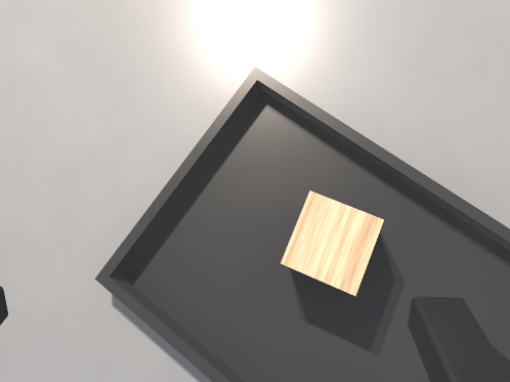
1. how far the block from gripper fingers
104 mm, roughly.
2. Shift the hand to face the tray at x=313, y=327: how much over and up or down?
Move 32 mm to the right and 87 mm down.
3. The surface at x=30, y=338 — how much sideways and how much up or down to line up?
Translate 108 mm to the left and 107 mm down.
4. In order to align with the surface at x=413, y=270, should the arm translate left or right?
Hmm, right.
